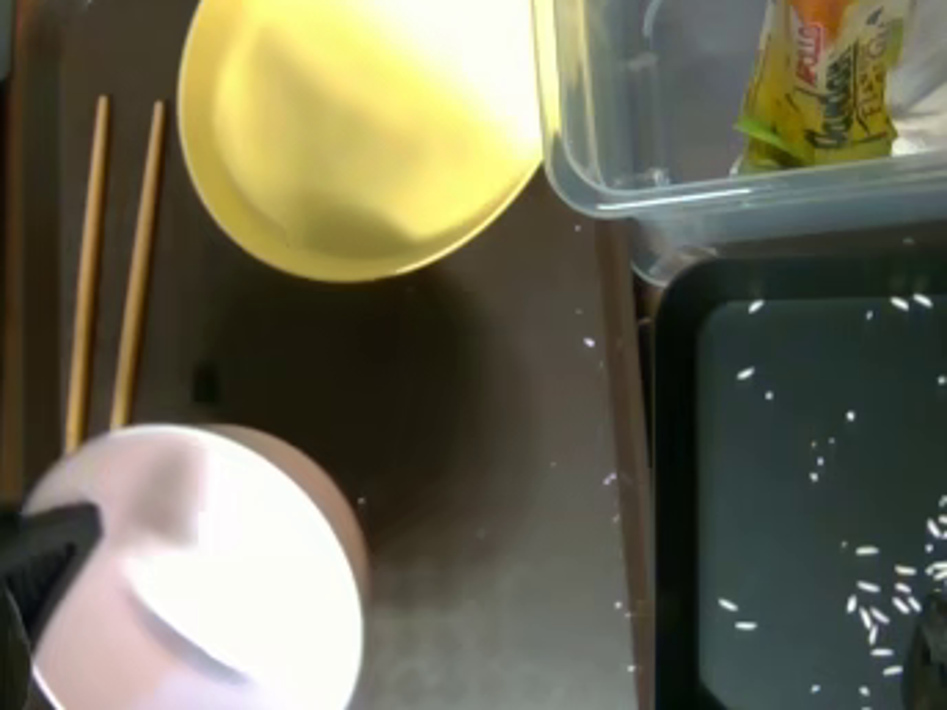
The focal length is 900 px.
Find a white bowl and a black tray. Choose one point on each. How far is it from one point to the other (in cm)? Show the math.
White bowl: pixel (202, 639), depth ≈ 31.6 cm
Black tray: pixel (758, 524), depth ≈ 31.6 cm
Difference in the image plane ≈ 20.1 cm
Depth difference = 31.6 − 31.6 = 0.0 cm
Distance = √(difference in the image plane² + depth difference²) = √(20.1² + 0.0²) = 20.1 cm
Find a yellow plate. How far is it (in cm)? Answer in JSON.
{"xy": [362, 125], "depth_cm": 38.8}
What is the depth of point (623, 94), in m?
0.335
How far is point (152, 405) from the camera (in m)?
0.415
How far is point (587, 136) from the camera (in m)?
0.259
